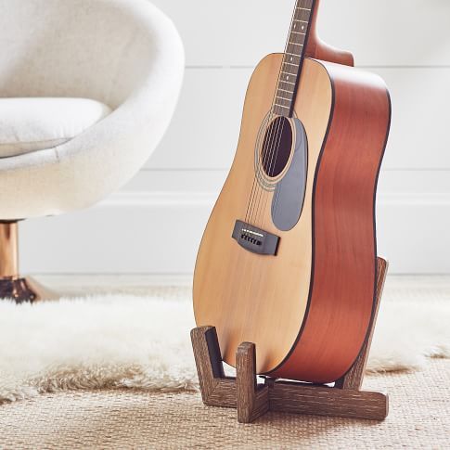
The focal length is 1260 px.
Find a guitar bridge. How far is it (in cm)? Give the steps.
Pixel: (255, 238)
Opposite edges: (234, 228), (276, 249)
Apparent size = √((276 − 234)² + (249 − 228)²) = 47 px
Actual size ≈ 7.6 cm
Depth = focal length × actual size / apparent size = 1260 × 7.6 / 47 = 203.7 cm
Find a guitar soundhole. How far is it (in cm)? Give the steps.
Pixel: (276, 147)
Opposite edges: (271, 177), (282, 116)
Apparent size = √((282 − 271)² + (177 − 116)²) = 62 px
Actual size ≈ 10.1 cm
Depth = focal length × actual size / apparent size = 1260 × 10.1 / 62 = 205.3 cm
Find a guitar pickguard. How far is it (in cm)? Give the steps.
Pixel: (292, 185)
Opposite edges: (282, 230), (301, 122)
Apparent size = √((301 − 282)² + (230 − 122)²) = 110 px
Actual size ≈ 17.4 cm
Depth = focal length × actual size / apparent size = 1260 × 17.4 / 110 = 199.3 cm
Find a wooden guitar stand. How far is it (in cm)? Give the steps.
Pixel: (284, 390)
Opposite edges: (199, 379), (386, 395)
Apparent size = √((386 − 199)² + (395 − 379)²) = 188 px
Actual size ≈ 30.1 cm
Depth = focal length × actual size / apparent size = 1260 × 30.1 / 188 = 201.7 cm
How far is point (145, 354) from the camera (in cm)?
225.9
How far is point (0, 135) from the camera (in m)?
2.542
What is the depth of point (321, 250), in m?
1.948
